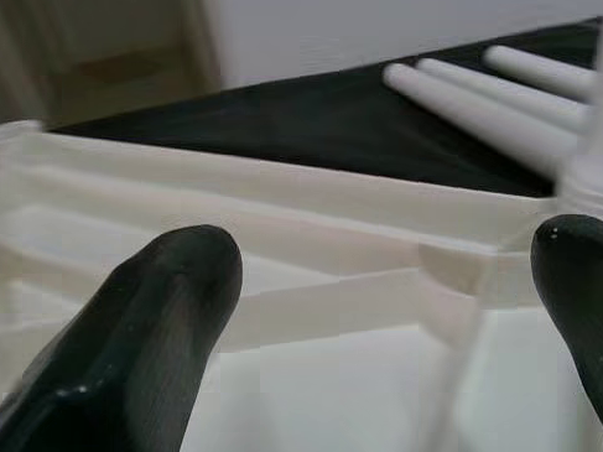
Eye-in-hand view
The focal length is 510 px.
<question>How far away from the viewer does the spot at pixel [468, 160] sit?</question>
<answer>In camera coordinates, the spot at pixel [468, 160] has a depth of 0.388 m.</answer>
<question>camera to the spot at pixel [72, 331] distance pls</question>
<answer>From where the picture was taken, the spot at pixel [72, 331] is about 0.066 m away.</answer>
<question>I need the actual distance from the spot at pixel [585, 152] to the spot at pixel [72, 331], not the on-screen one.</question>
<answer>The spot at pixel [72, 331] lies at a distance from the spot at pixel [585, 152] of about 0.215 m.</answer>
<question>Is the spot at pixel [585, 152] at less than 0.1 m from the camera? Answer yes or no.</question>
<answer>no</answer>
<question>The spot at pixel [467, 125] vs the spot at pixel [203, 312], which is nearer the lens?</question>
<answer>When the spot at pixel [467, 125] and the spot at pixel [203, 312] are compared by distance to the camera, the closer is the spot at pixel [203, 312].</answer>
